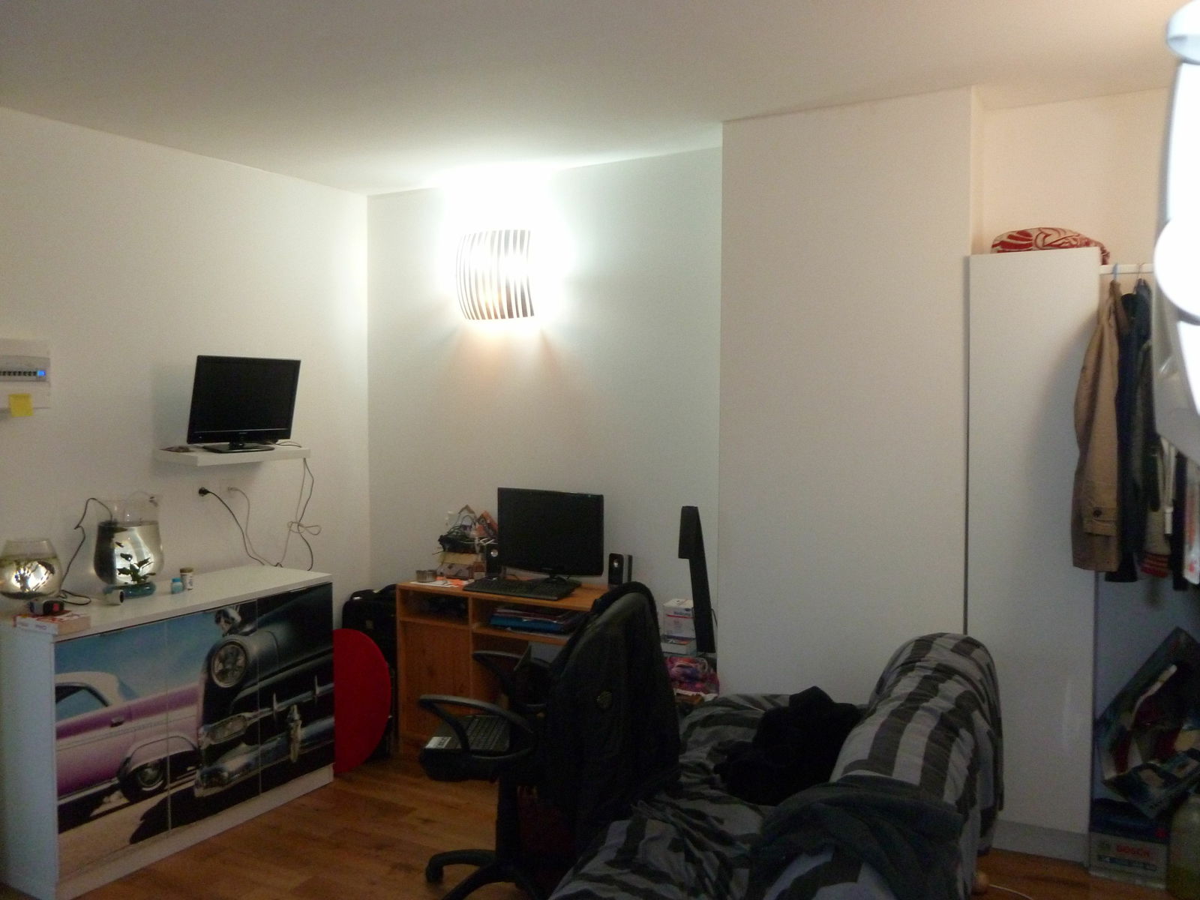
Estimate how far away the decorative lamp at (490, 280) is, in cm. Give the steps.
Opposite edges: (495, 229), (495, 321)
Real span ≈ 40.2 cm
Span in pixels = 321 - 229 = 92 px
Focal length ≈ 970 px
Depth = focal length · real span / span in pixels = 970 · 40.2 / 92 = 423.8 cm
